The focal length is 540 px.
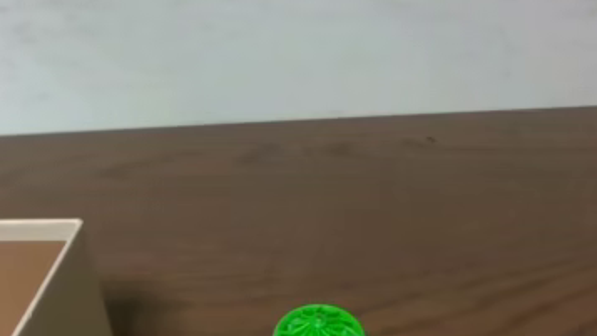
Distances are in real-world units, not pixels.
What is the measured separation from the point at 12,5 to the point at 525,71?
548 millimetres

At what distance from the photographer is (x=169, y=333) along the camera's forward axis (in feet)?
1.089

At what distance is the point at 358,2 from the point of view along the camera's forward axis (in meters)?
0.567

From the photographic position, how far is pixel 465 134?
58.6 cm

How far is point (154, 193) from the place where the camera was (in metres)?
0.483

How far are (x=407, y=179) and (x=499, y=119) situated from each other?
7.20 inches

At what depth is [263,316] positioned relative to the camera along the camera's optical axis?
1.132 ft

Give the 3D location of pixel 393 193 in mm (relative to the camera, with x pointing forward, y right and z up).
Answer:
(478, 83, -23)

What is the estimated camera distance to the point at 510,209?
1.488 ft

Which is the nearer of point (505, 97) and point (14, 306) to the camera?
point (14, 306)

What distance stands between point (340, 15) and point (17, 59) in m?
0.341

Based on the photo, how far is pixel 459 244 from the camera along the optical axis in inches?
16.19

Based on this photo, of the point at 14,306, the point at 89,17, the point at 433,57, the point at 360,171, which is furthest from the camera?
the point at 433,57

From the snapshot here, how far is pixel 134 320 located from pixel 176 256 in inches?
2.71

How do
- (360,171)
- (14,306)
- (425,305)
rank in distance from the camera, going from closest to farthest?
(14,306) < (425,305) < (360,171)

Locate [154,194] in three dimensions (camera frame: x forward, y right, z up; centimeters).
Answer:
(48.3, -12.9, -2.4)

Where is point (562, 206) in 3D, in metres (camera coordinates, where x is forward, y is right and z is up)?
(0.458, 0.220, -0.033)

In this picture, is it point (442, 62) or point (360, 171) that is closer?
point (360, 171)

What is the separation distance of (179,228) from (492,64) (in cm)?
39.2

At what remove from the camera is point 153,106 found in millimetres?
602

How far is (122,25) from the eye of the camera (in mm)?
558

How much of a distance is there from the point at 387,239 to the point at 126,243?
203 millimetres

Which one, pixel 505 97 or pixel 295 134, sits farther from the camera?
pixel 505 97
